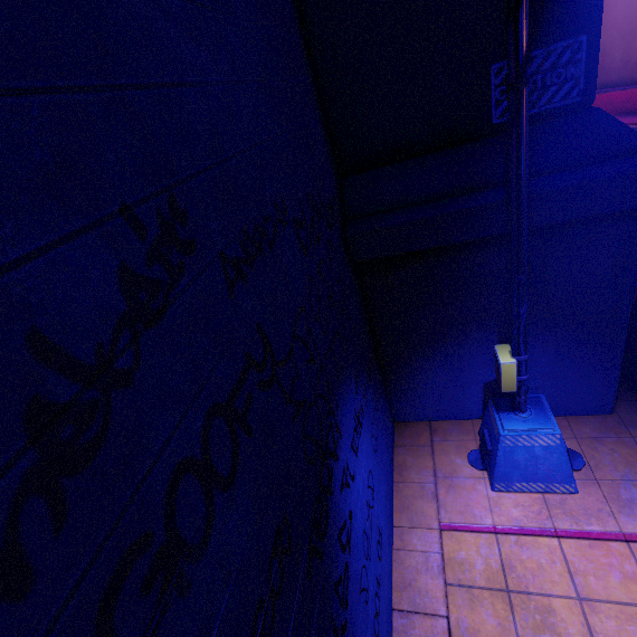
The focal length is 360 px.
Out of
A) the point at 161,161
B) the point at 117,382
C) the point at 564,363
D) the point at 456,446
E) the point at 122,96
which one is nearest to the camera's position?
the point at 117,382

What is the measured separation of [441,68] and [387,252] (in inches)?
83.9

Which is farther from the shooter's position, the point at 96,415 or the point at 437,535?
the point at 437,535

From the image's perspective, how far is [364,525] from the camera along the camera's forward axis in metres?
3.78

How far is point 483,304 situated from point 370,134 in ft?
9.19

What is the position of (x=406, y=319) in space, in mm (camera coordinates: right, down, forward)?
(1339, 6, 5566)

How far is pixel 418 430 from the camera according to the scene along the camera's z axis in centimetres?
656

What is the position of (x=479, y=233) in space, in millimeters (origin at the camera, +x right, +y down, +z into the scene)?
(1935, -1031, 4393)

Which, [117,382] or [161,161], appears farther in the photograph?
[161,161]

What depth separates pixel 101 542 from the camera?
3.26ft

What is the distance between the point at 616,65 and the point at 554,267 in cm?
2468

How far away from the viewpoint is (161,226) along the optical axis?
1409mm

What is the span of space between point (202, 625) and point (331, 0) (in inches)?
213

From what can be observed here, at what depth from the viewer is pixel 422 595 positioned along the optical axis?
4.52 meters

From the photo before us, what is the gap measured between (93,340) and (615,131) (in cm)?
532

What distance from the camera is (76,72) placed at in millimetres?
1121

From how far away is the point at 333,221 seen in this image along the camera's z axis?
433 cm

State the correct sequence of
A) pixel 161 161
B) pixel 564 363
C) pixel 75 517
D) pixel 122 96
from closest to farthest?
1. pixel 75 517
2. pixel 122 96
3. pixel 161 161
4. pixel 564 363

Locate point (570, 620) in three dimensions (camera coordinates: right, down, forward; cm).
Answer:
(271, 326, 400)

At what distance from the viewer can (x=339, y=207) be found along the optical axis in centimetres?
476

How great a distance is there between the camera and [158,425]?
1.25 m

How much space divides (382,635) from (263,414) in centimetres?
355

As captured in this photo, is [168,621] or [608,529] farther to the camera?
[608,529]
